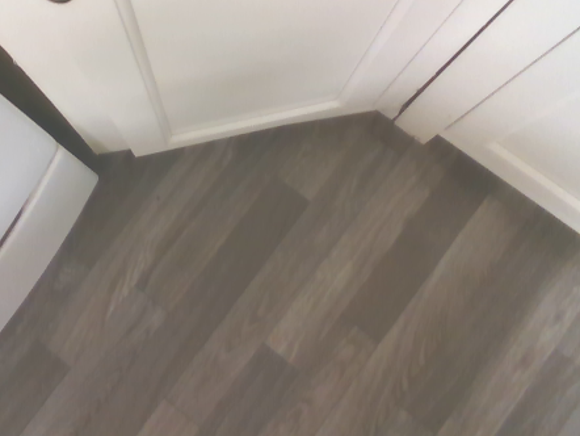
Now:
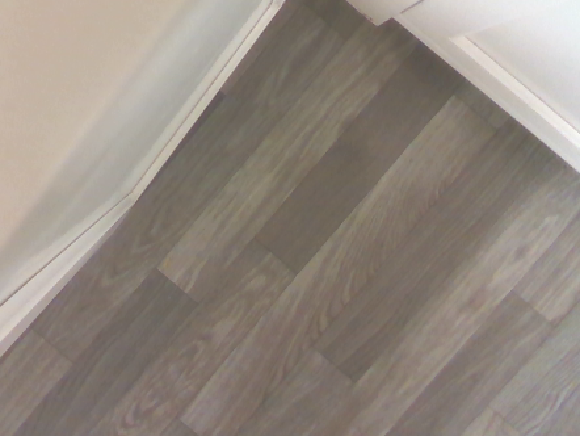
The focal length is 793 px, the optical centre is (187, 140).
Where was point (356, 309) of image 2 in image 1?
[430, 371]
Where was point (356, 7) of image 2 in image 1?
[406, 130]
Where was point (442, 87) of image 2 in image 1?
[479, 189]
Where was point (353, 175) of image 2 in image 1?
[417, 260]
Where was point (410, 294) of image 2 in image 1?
[473, 356]
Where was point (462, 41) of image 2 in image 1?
[494, 145]
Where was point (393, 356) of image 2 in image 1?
[464, 410]
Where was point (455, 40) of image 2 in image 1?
[489, 145]
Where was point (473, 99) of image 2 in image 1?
[504, 196]
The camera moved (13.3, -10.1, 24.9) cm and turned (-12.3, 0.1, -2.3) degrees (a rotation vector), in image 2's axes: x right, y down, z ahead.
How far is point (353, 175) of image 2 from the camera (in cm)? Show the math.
Same point in image 1: (417, 260)
Lens distortion: small
Without the rotation = (417, 260) rotated by (12.3, -0.1, 2.3) degrees = (412, 98)
Parallax in y = 98 − 175 = -77 px
Pixels from centre = 98 − 140 = -42 px
Depth = (focal length × move down − pixels from centre × move ahead) / parallax = (793 × (-10.1) − (-42) × 24.9) / (-77) = (-8009.3 − (-1045.8)) / (-77) = -6963.5 / (-77) = 90.4 cm
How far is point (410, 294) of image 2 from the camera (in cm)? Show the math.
Same point in image 1: (473, 356)
Lens distortion: small
Without the rotation = (473, 356) rotated by (12.3, -0.1, 2.3) degrees = (456, 191)
Parallax in y = 191 − 294 = -103 px
Pixels from centre = 191 − 140 = 51 px
Depth = (focal length × move down − pixels from centre × move ahead) / parallax = (793 × (-10.1) − 51 × 24.9) / (-103) = (-8009.3 − 1269.9) / (-103) = -9279.2 / (-103) = 90.1 cm
